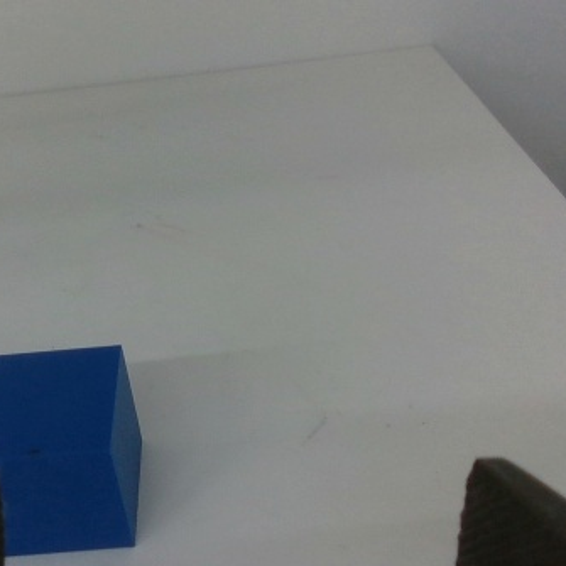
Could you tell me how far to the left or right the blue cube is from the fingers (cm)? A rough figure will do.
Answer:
5 left
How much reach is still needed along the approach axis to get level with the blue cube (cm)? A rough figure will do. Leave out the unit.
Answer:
12
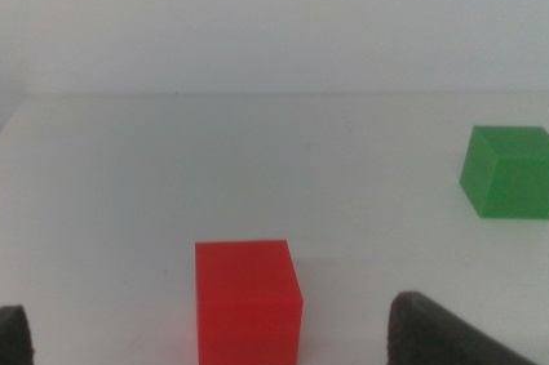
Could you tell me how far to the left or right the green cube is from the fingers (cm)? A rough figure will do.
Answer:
22 right
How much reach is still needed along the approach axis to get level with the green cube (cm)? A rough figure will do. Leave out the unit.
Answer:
29
